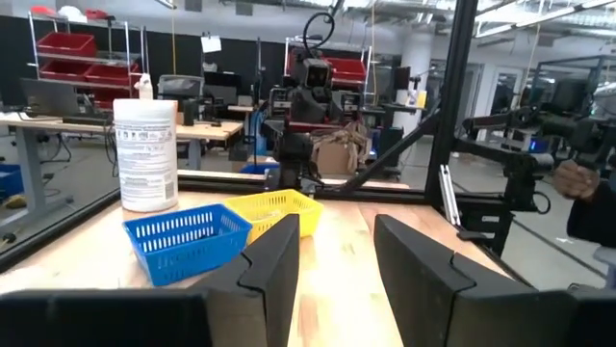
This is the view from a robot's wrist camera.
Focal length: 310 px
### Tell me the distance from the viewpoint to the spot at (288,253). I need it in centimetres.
About 8.3 centimetres.

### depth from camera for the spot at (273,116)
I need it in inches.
About 22.9 inches.

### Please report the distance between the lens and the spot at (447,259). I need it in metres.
About 0.070 metres.

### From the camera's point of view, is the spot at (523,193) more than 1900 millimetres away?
No.

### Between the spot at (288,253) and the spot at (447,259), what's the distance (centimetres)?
About 3.9 centimetres.

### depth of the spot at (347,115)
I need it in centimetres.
About 63.4 centimetres.

